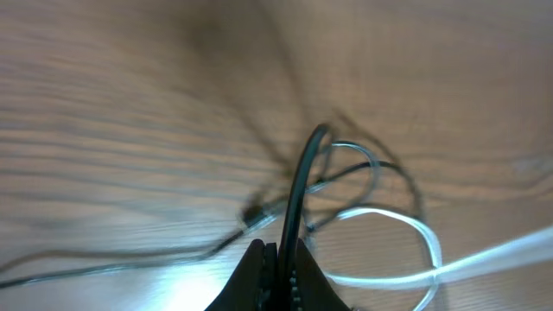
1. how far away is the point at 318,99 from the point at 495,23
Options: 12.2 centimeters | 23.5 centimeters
23.5 centimeters
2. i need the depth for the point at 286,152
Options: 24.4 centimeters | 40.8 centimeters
24.4 centimeters
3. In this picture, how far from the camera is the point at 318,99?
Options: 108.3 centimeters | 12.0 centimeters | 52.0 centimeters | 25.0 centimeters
25.0 centimeters
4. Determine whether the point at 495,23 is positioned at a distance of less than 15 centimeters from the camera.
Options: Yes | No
No
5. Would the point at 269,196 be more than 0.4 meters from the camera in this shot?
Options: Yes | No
No
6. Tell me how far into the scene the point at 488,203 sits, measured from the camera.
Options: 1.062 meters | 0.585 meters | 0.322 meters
0.322 meters
